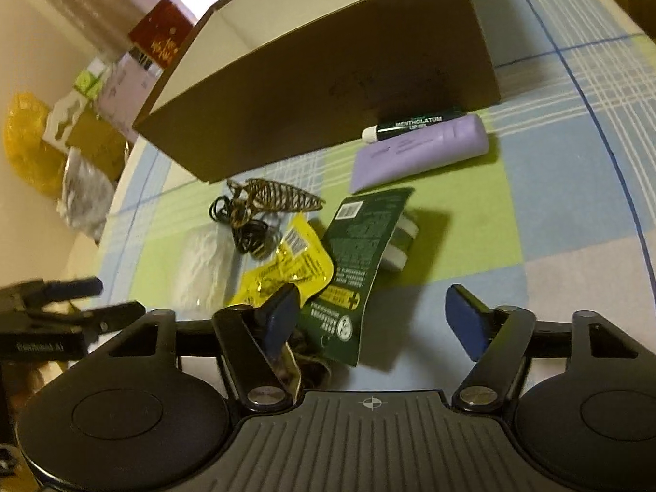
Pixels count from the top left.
Between the purple tube and the brown box located at column 360, row 30, which is tinier in actual size?
the purple tube
In this photo, would you say the purple tube is down or up from the brown box located at column 360, row 30?
down
